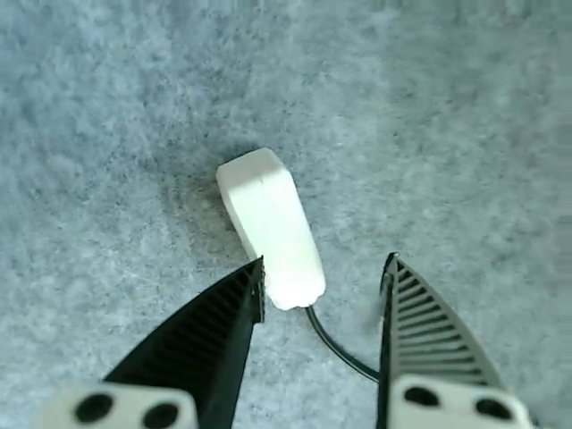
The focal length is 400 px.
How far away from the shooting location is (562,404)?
0.210 metres

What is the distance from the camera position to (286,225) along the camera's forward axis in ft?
0.408

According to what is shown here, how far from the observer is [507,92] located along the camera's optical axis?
151 millimetres

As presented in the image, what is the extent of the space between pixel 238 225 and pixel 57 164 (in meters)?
0.064

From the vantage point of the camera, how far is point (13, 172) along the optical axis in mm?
133

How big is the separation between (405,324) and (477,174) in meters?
0.091

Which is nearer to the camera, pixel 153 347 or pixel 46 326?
pixel 153 347

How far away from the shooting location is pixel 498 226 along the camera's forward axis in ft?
0.560

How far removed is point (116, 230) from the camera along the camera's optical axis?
0.145 meters

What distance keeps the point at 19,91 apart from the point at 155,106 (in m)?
0.041

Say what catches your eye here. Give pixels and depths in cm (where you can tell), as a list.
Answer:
- white rectangular plastic outlet socket (267, 223): 12.4 cm
- thin black cord (338, 349)

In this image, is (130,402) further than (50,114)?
No

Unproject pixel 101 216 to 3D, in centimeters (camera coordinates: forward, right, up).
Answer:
(14.3, -6.6, 0.0)

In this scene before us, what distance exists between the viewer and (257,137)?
14.2cm

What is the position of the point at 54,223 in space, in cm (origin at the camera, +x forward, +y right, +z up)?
(14.1, -8.1, -0.3)

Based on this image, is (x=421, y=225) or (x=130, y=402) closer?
(x=130, y=402)

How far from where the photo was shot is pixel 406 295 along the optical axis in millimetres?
108

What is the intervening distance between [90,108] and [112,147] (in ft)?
0.045
